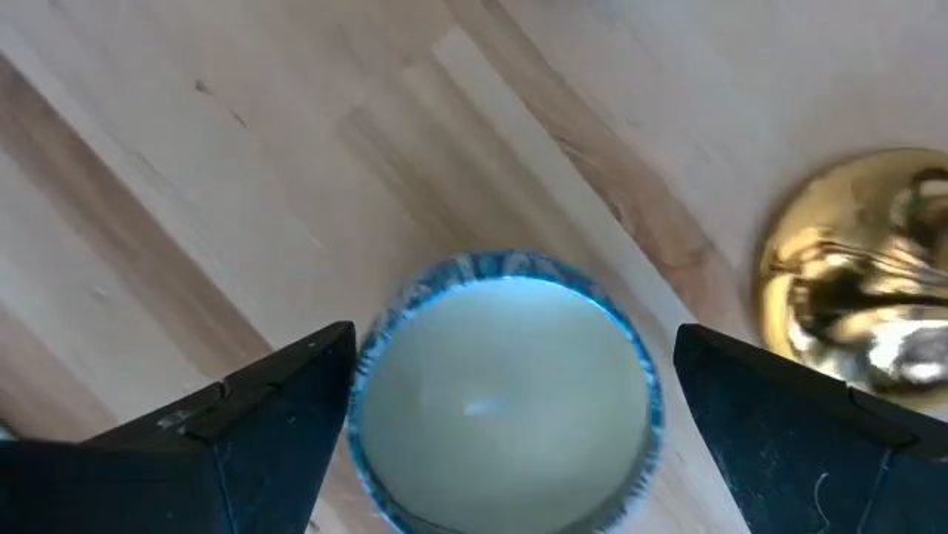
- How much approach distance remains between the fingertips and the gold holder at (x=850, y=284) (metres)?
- 0.007 m.
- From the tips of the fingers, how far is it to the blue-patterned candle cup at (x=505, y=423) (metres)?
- 0.016 m.
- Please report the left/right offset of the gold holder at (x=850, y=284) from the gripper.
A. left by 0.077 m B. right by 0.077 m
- B. right by 0.077 m
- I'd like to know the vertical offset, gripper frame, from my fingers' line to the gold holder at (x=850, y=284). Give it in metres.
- Up by 0.015 m.
